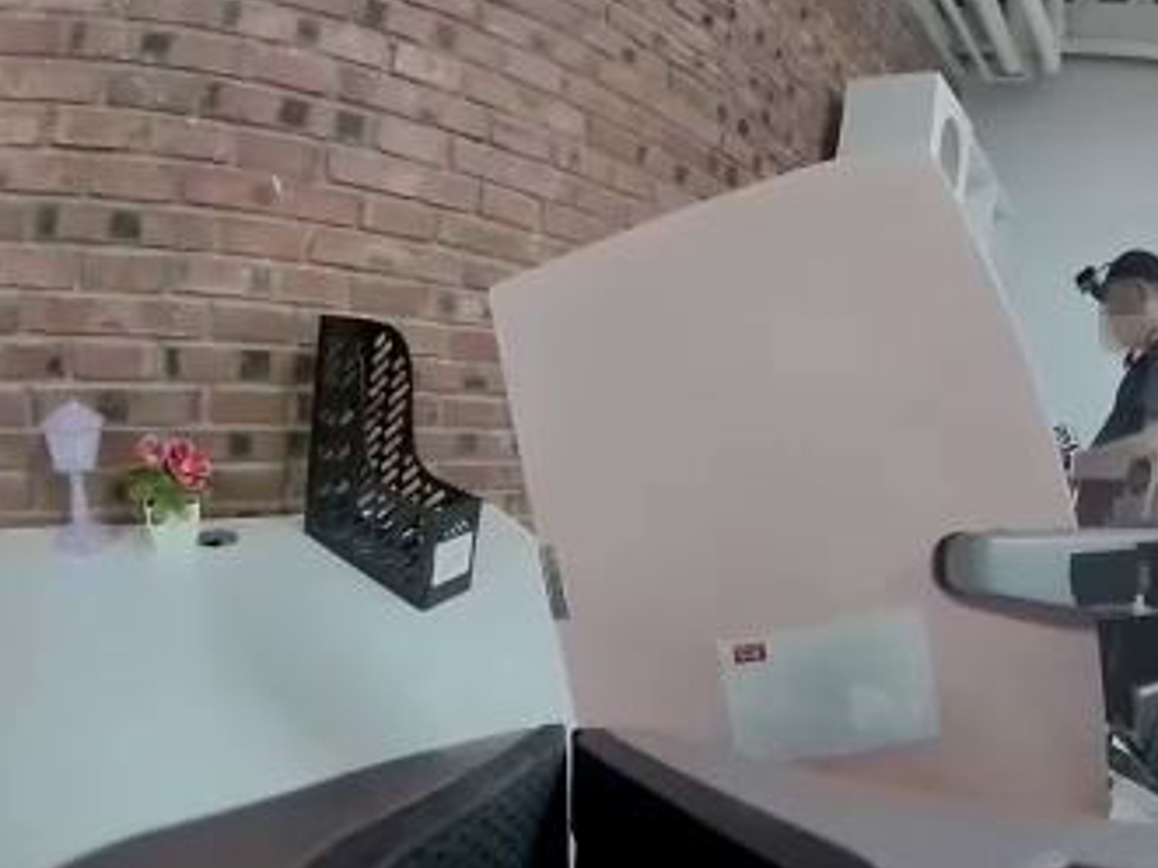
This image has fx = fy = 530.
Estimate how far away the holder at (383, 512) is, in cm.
67.9
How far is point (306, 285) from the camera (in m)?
0.677
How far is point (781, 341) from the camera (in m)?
0.215
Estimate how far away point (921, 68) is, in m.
1.451
